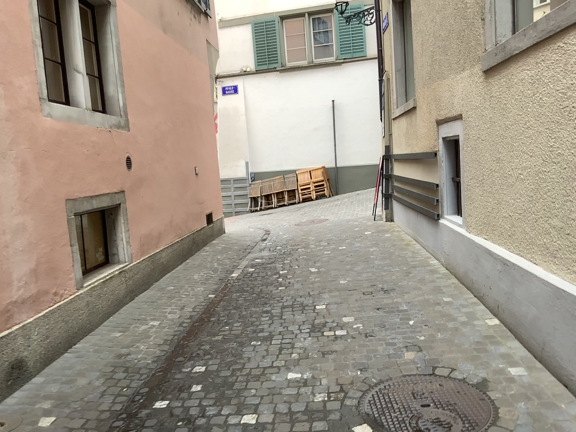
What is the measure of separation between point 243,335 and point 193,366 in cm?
63

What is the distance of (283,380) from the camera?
3154mm

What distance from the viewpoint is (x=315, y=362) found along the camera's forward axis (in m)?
3.37

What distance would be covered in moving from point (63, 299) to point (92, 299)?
1.55 feet

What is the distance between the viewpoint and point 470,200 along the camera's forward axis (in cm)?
436

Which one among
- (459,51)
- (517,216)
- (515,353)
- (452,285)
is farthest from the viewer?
(452,285)

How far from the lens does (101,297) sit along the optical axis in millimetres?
4492

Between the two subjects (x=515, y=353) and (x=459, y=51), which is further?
(x=459, y=51)

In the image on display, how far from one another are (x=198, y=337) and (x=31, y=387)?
130 cm

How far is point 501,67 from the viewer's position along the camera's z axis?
11.4 ft

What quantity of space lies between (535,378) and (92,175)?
3842 millimetres

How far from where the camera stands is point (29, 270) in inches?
138

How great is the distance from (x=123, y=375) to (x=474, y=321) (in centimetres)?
268

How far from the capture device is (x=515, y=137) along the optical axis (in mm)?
3314

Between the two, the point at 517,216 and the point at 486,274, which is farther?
the point at 486,274

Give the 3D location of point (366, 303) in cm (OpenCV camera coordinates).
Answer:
(79, 82, 451)

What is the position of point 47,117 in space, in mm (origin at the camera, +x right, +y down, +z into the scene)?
(-1872, -787, 3803)

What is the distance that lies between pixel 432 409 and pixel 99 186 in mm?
3435

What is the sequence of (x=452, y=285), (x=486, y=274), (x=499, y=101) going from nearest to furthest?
(x=499, y=101), (x=486, y=274), (x=452, y=285)

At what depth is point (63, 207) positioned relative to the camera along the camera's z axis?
12.7ft

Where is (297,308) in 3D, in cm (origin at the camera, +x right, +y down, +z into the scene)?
(13, 89, 461)

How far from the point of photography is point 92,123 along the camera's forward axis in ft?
14.9
